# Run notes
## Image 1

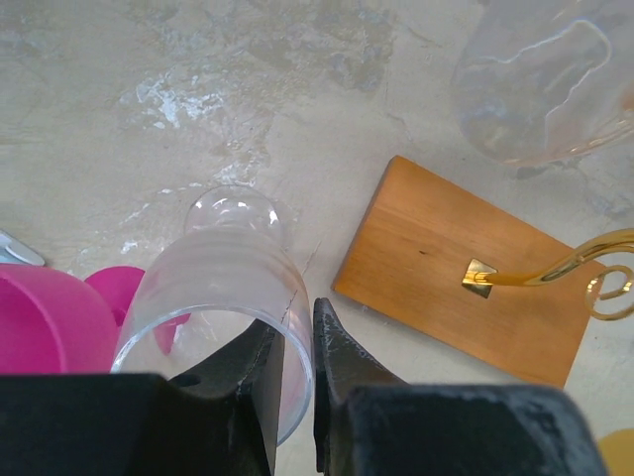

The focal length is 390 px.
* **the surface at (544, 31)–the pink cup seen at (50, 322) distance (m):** 0.44
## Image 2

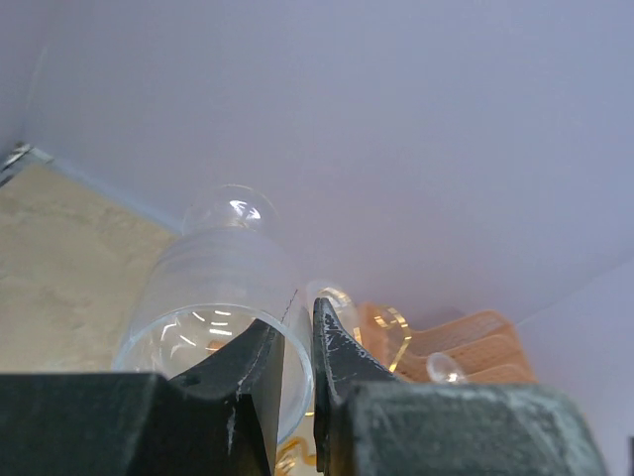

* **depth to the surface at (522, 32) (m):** 0.61
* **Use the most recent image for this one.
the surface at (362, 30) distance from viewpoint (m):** 0.60
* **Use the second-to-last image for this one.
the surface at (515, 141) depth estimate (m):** 0.35
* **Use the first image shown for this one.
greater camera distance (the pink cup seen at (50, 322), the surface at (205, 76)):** surface at (205, 76)
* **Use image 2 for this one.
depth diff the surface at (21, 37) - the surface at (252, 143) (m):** -0.18
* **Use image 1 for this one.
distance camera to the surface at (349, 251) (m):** 0.30
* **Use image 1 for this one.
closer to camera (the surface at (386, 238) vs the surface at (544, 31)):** surface at (386, 238)
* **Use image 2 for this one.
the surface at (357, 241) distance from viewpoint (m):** 0.87
